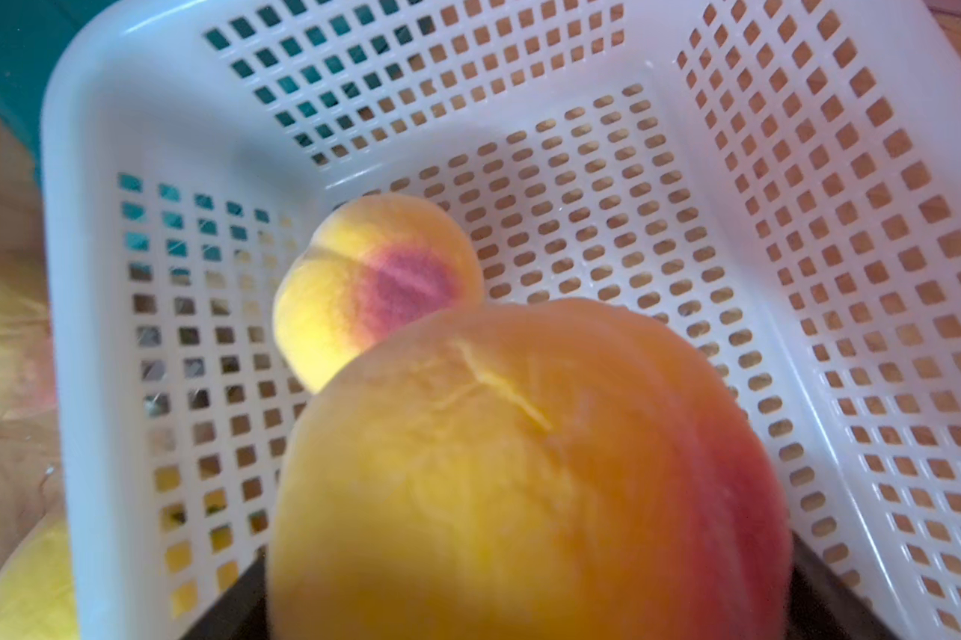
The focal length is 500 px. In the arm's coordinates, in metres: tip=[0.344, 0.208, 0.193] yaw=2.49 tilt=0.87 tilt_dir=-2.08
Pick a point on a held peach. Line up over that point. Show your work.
Held peach: at (523, 493)
Going straight down, the gripper lands at: (540, 538)
Gap right in the image ≈ 0.004 m
Gap up in the image ≈ 0.008 m
Image right, in the arm's axes = (cos(yaw), sin(yaw)) = (cos(2.49), sin(2.49)) = (-0.795, 0.606)
Image up, in the arm's axes = (-sin(yaw), cos(yaw)) = (-0.606, -0.795)
Move = gap right × image right + gap up × image up = 0.004 × (-0.795, 0.606) + 0.008 × (-0.606, -0.795) = (-0.008, -0.004) m
Target = tip + move = (0.344, 0.208) + (-0.008, -0.004) = (0.336, 0.204) m
Length of the move = √((-0.008)² + (-0.004)²) = 0.009 m
Lined up already (within 0.02 m)? 0.009 < 0.02, so yes
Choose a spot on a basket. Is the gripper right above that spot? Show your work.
Basket: at (88, 120)
Going straight down, the gripper lands at: (540, 538)
Gap right in the image ≈ -0.163 m
Gap up in the image ≈ 0.116 m
Image right, in the arm's axes = (cos(yaw), sin(yaw)) = (cos(2.49), sin(2.49)) = (-0.795, 0.606)
Image up, in the arm's axes = (-sin(yaw), cos(yaw)) = (-0.606, -0.795)
Move = gap right × image right + gap up × image up = -0.163 × (-0.795, 0.606) + 0.116 × (-0.606, -0.795) = (0.059, -0.191) m
Target = tip + move = (0.344, 0.208) + (0.059, -0.191) = (0.403, 0.017) m
Length of the move = √(0.059² + (-0.191)²) = 0.200 m
Lined up (within 0.02 m)? 0.200 ≥ 0.02, so no
